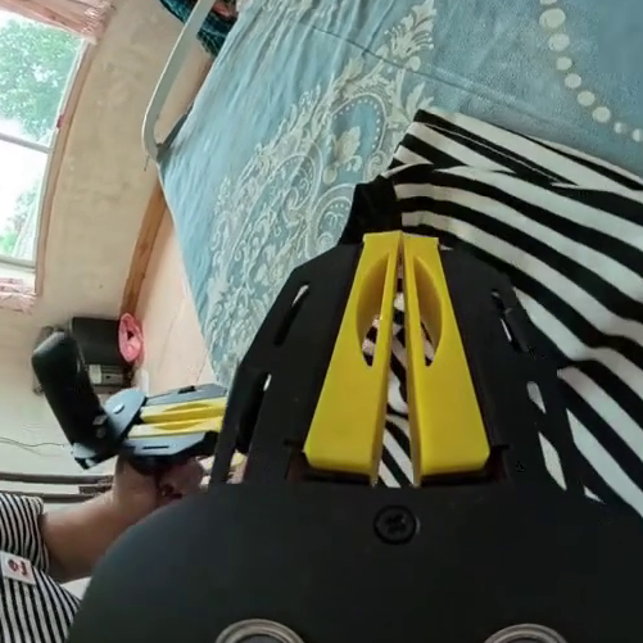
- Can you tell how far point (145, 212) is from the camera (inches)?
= 138.1
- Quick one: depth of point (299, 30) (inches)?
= 19.7
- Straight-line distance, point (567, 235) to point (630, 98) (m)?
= 0.116
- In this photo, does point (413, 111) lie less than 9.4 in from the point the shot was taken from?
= No.
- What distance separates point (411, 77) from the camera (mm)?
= 308
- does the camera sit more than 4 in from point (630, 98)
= Yes.
